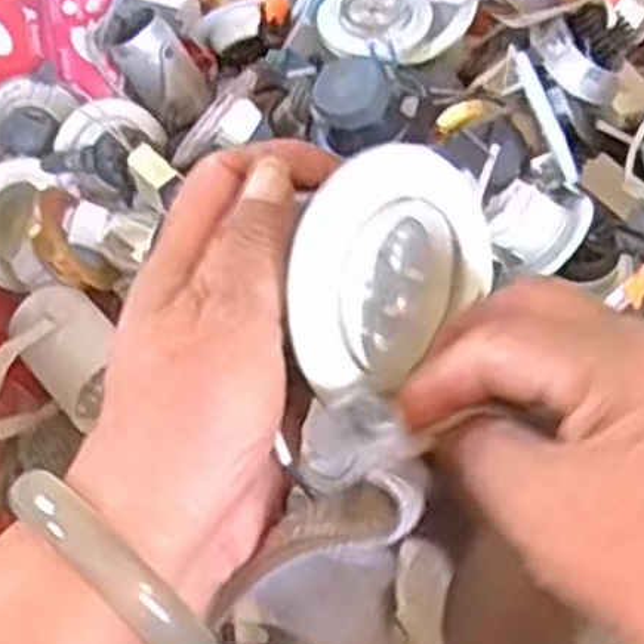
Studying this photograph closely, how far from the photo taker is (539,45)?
0.858 meters

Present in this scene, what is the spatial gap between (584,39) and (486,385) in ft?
2.014

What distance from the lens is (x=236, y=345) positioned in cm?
29.6

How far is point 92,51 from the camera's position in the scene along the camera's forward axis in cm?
96.7

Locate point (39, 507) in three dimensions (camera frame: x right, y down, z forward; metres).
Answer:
(-0.077, 0.050, 0.302)

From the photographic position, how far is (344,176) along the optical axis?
0.315m

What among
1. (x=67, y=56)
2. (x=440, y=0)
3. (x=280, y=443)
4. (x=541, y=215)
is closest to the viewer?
(x=280, y=443)

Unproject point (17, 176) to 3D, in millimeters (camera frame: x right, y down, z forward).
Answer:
(-251, -119, 920)

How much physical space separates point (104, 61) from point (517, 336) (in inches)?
29.78

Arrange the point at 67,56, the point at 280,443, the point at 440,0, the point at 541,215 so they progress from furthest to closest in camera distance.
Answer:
the point at 67,56
the point at 440,0
the point at 541,215
the point at 280,443

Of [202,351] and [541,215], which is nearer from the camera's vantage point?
[202,351]

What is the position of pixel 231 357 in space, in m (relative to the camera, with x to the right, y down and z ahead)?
(-0.024, 0.009, 0.295)

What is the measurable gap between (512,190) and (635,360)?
0.549 m

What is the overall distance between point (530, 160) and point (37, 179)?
0.404m

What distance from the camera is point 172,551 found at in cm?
29.4

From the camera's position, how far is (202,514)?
0.297 metres

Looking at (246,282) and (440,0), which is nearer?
(246,282)

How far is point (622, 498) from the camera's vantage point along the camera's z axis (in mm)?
259

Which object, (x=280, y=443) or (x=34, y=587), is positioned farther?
(x=280, y=443)

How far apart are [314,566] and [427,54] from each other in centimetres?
61.3

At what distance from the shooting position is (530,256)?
2.555 feet

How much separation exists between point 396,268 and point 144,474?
101 millimetres

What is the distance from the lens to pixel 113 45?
954mm
